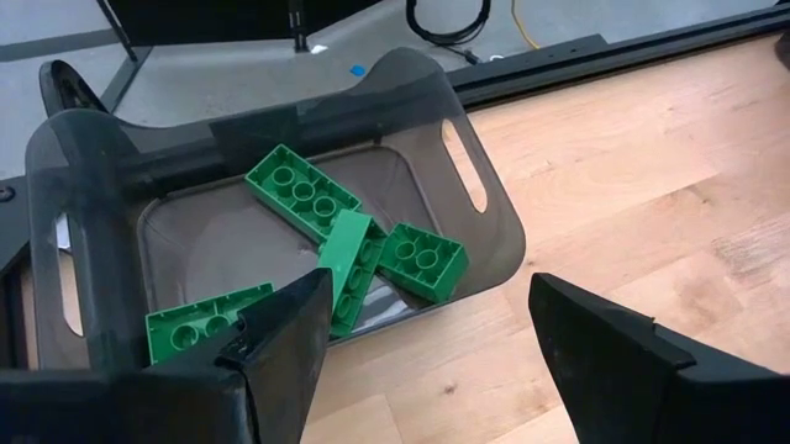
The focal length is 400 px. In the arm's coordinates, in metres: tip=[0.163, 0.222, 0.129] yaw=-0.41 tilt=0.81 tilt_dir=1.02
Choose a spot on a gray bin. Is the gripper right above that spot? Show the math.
Gray bin: at (488, 210)
Where the gripper would land: (384, 362)
Gap right in the image: about 0.046 m
Gap up in the image: about 0.067 m
Image right, in the arm's axes = (cos(yaw), sin(yaw)) = (cos(-0.41), sin(-0.41)) = (0.917, -0.399)
Image up, in the arm's axes = (-sin(yaw), cos(yaw)) = (0.399, 0.917)
Move = gap right * image right + gap up * image up = 0.046 * (0.917, -0.399) + 0.067 * (0.399, 0.917) = (0.069, 0.043) m
New position = tip + move = (0.163, 0.222) + (0.069, 0.043) = (0.232, 0.265) m
Distance to move = sqrt(0.069^2 + 0.043^2) = 0.081 m
Lined up (within 0.02 m)? 0.081 >= 0.02, so no
